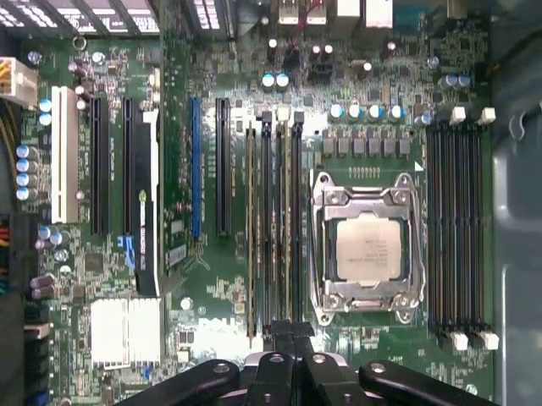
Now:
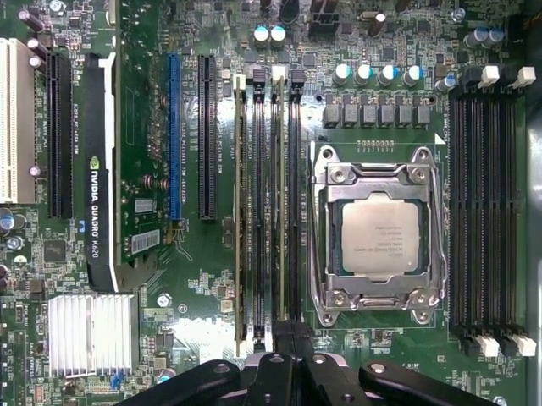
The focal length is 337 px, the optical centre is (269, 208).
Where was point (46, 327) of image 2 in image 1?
[86, 327]
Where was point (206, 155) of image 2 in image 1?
[222, 181]
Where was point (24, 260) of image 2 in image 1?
[69, 270]
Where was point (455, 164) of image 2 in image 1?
[431, 187]
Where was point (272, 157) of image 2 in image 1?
[277, 183]
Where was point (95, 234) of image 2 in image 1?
[143, 251]
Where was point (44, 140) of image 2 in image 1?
[86, 169]
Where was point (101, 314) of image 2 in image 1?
[134, 315]
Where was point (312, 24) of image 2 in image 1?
[310, 71]
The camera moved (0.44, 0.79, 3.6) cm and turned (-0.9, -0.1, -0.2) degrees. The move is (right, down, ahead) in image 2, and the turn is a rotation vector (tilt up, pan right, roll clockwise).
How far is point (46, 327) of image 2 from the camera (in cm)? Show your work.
Same point in image 1: (86, 327)
Lens distortion: small
With the camera's turn undone = (86, 327) rotated by (0.9, 0.1, 0.2) degrees = (87, 320)
Parallax in x = 87 - 46 = 41 px
Pixels from centre = 87 - 269 = -182 px
Depth = (focal length × move right - pixels from centre × move ahead) / parallax = (337 × 0.44 - (-182) × 3.6) / 41 = (148.28 - (-655.2)) / 41 = 803.48 / 41 = 19.6 cm
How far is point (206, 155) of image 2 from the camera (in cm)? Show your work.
Same point in image 1: (222, 181)
Lens distortion: small
With the camera's turn undone = (222, 181) rotated by (0.9, 0.1, 0.2) degrees = (223, 176)
Parallax in y = 176 - 155 = 21 px
Pixels from centre = 176 - 208 = -32 px
Depth = (focal length × move down - pixels from centre × move ahead) / parallax = (337 × 0.79 - (-32) × 3.6) / 21 = (266.23 - (-115.2)) / 21 = 381.43 / 21 = 18.2 cm
